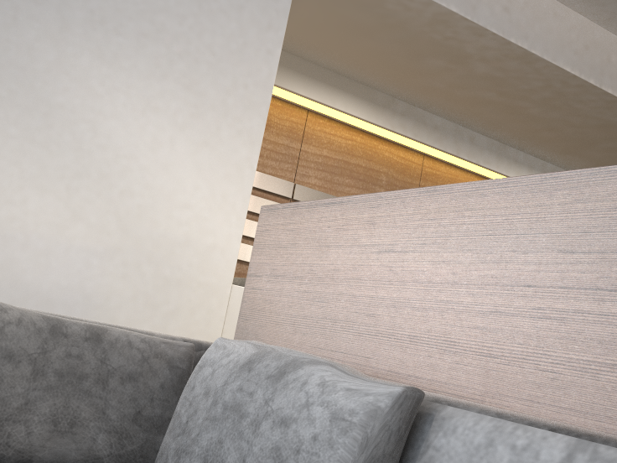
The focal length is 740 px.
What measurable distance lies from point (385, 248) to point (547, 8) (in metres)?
2.47

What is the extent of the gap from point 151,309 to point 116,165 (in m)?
0.48

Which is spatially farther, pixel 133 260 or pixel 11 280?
pixel 133 260

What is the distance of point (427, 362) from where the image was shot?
1.35 meters

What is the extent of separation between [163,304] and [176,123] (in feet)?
1.98

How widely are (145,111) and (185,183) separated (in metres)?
0.27

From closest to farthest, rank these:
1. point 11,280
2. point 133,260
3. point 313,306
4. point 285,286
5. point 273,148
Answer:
point 313,306
point 285,286
point 11,280
point 133,260
point 273,148

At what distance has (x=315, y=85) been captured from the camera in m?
4.10

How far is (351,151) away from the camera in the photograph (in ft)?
14.6

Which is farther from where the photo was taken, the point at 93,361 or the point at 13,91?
the point at 13,91

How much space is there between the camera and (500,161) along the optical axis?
4.85m

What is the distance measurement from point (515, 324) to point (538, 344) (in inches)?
2.3

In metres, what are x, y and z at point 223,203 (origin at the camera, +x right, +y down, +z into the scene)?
(-0.29, -0.10, 2.57)

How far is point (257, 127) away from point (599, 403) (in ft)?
5.94

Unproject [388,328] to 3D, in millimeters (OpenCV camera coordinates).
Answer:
(156, 188, 1465)

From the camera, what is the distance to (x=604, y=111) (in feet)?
13.1

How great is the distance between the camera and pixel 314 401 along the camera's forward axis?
114cm

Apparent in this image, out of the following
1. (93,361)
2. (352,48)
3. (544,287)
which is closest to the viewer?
(544,287)

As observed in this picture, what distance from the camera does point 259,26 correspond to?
266 centimetres

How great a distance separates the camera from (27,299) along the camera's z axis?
2.22m

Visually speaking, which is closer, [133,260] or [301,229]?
[301,229]

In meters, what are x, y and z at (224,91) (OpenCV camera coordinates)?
(-0.30, -0.49, 2.58)

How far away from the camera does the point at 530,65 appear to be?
11.8 feet
